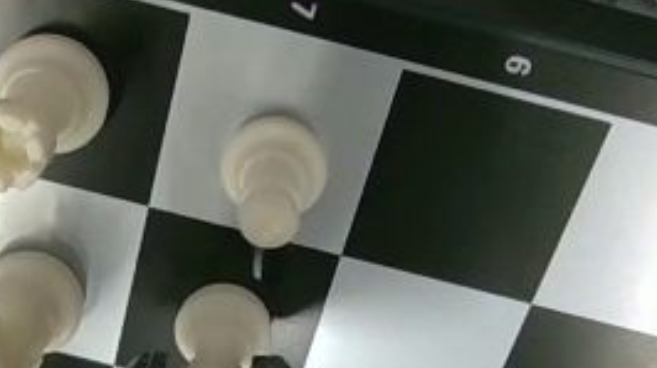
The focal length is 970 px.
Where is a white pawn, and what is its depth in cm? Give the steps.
Pixel: (223, 324)
Edges: (180, 358), (270, 340)
Span in pixels = √((270 − 180)² + (358 − 340)²) = 92 px
Real span ≈ 1.5 cm
Distance from the camera = focal length × real span / span in pixels = 970 × 1.5 / 92 = 15.8 cm
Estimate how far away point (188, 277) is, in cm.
15.9
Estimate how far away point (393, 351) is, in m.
0.161
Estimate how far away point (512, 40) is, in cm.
13.6
